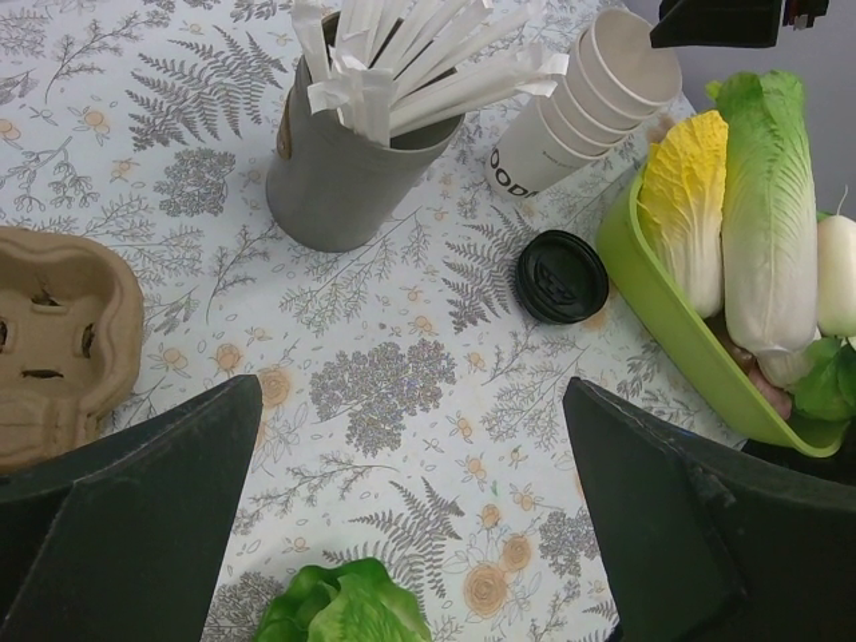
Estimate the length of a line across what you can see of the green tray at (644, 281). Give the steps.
True size ≈ 31.5 cm
Opposite edges: (610, 210), (810, 456)
Size in pixels = √((810 - 610)² + (456 - 210)²) = 317 px
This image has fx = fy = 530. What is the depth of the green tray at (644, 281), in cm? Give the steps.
Distance from the camera = focal length · true size / size in pixels = 530 · 31.5 / 317 = 52.7 cm
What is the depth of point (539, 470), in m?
0.48
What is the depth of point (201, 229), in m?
0.41
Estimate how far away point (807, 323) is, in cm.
46.4
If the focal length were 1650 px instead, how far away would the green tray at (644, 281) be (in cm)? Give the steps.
Distance from the camera = focal length · true size / size in pixels = 1650 · 31.5 / 317 = 164.0 cm
